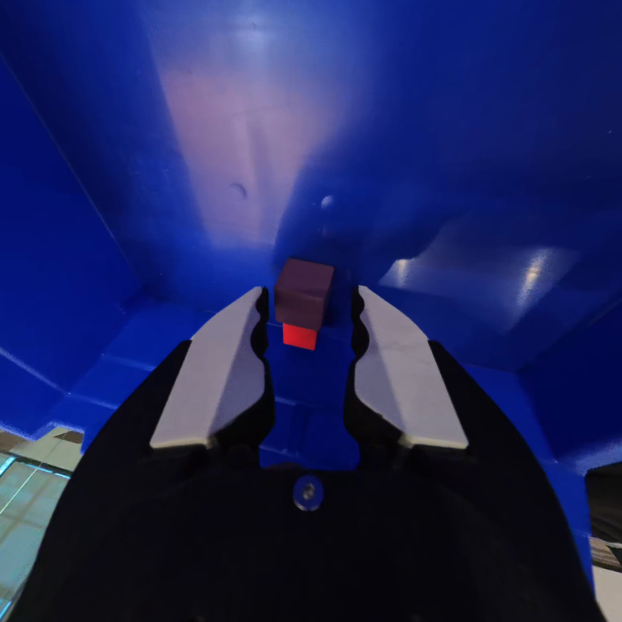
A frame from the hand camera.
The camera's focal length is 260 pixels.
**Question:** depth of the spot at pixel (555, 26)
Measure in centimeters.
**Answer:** 6.6 centimeters

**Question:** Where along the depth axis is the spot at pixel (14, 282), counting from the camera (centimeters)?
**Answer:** 11.9 centimeters

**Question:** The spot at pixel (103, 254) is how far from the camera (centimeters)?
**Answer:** 15.5 centimeters

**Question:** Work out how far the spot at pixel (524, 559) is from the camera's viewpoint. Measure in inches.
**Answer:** 1.7 inches

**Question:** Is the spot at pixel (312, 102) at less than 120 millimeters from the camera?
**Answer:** Yes

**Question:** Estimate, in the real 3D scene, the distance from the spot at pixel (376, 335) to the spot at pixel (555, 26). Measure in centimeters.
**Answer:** 9.4 centimeters

